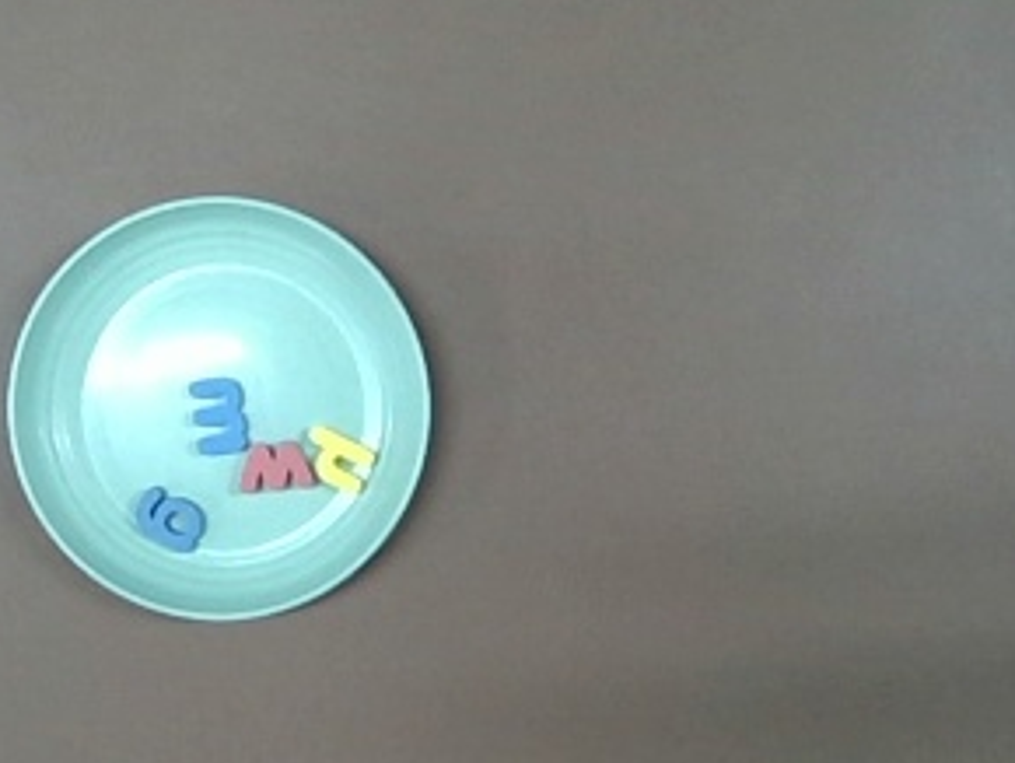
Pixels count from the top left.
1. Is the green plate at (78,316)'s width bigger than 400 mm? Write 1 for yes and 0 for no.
0
